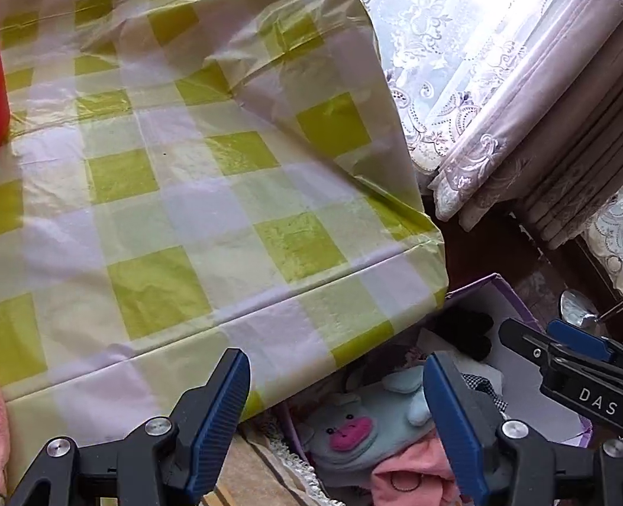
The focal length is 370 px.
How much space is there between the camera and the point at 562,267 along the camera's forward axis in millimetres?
1533

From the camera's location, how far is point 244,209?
10.80 inches

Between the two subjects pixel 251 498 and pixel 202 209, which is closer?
pixel 251 498

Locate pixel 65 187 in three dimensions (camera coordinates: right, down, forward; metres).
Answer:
(-0.188, -0.050, 0.228)

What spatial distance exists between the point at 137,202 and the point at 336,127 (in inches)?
7.45

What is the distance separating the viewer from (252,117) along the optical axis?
1.146 feet

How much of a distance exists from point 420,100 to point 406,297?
76.7 cm

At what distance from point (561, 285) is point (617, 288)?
1.395 feet

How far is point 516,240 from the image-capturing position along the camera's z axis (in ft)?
4.853

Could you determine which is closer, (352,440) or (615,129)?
(352,440)

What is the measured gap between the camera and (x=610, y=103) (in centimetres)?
103.7

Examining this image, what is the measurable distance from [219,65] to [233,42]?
0.030 meters

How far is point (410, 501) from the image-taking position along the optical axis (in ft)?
0.718

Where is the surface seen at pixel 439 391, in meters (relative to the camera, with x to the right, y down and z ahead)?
(0.038, 0.041, 0.098)

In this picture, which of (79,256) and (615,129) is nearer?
(79,256)

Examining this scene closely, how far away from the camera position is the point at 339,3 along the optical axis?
0.989 ft

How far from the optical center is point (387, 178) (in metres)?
0.330
